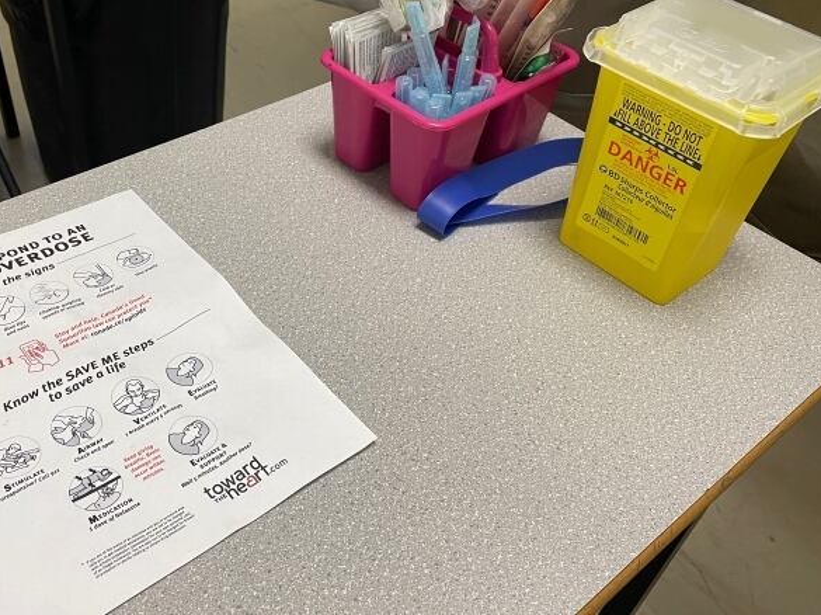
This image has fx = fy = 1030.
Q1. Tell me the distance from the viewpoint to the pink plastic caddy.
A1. Estimated at 0.725m.

